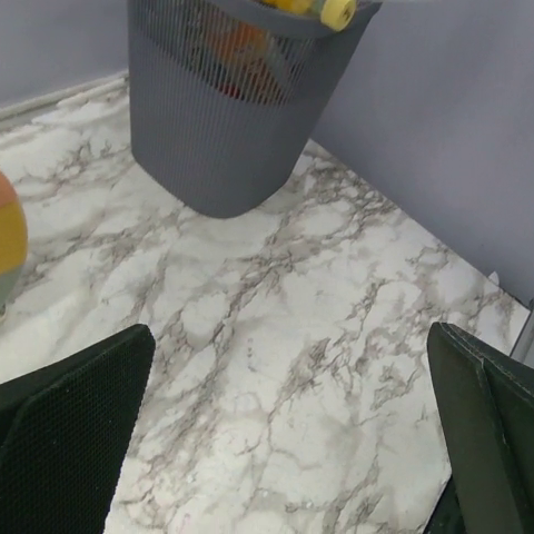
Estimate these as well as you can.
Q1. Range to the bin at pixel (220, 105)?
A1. 50.6 cm

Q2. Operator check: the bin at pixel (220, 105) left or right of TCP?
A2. left

